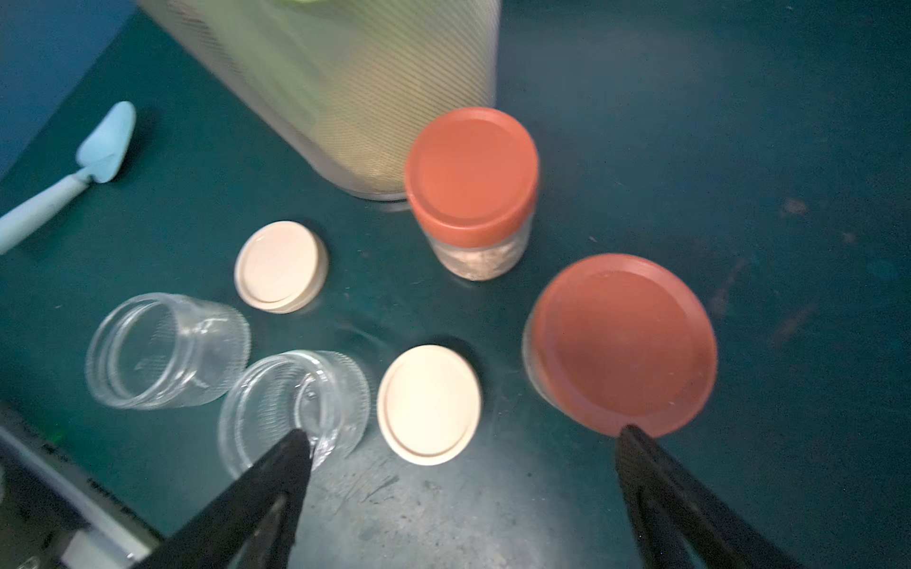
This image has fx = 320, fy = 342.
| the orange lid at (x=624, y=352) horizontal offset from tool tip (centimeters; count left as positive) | -8.0 |
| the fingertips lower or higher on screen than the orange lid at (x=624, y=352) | lower |
